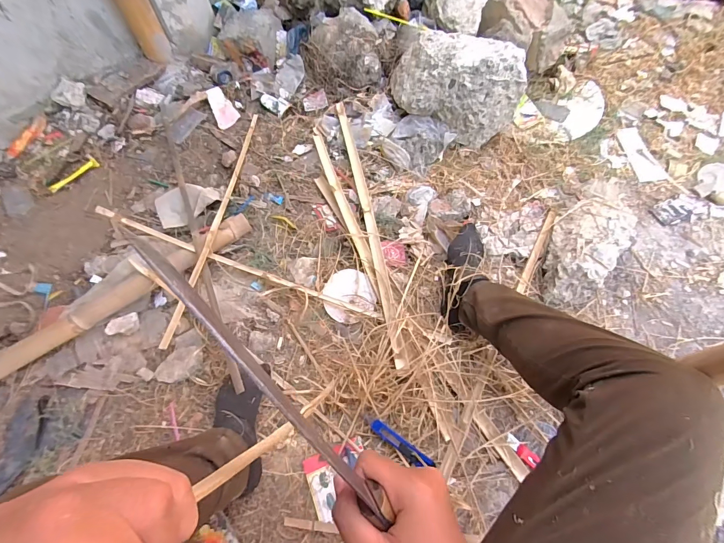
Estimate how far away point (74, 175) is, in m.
0.978
